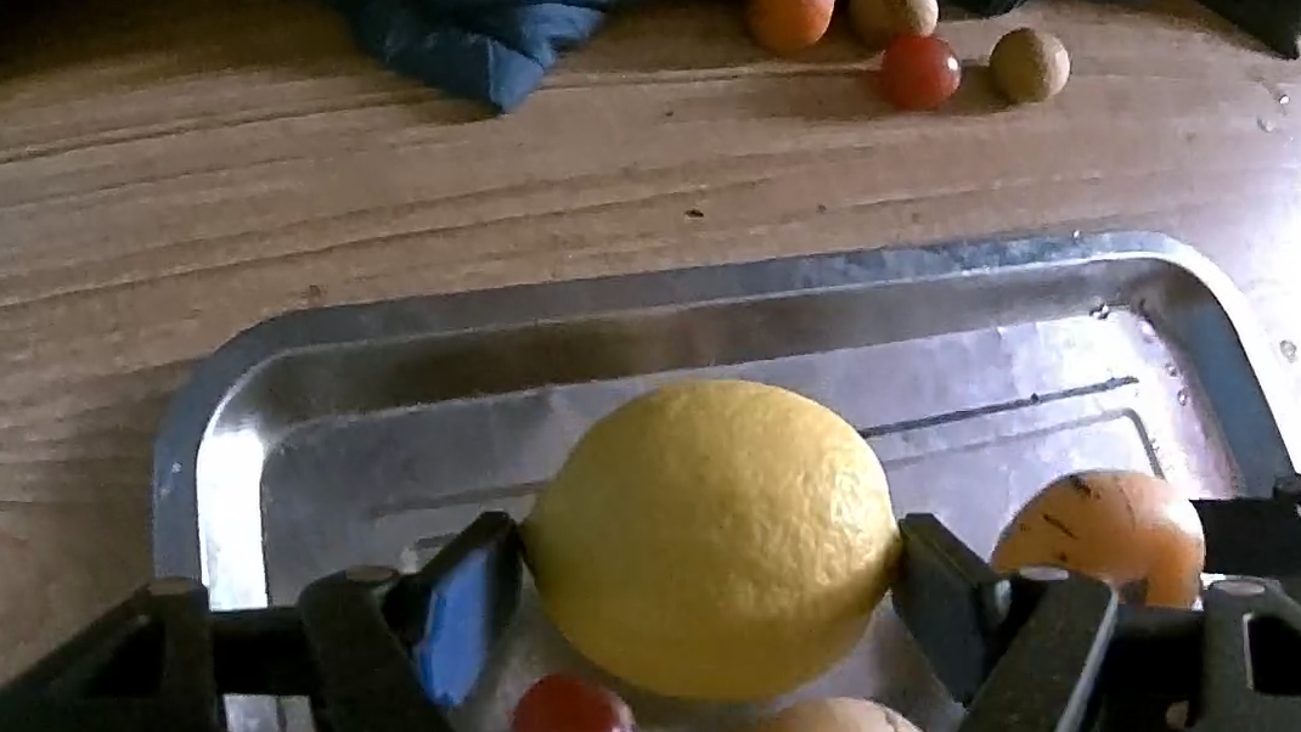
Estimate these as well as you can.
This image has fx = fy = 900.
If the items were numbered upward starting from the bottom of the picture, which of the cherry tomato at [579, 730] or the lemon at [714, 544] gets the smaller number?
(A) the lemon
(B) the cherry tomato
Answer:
B
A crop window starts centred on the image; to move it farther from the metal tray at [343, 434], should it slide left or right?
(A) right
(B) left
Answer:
A
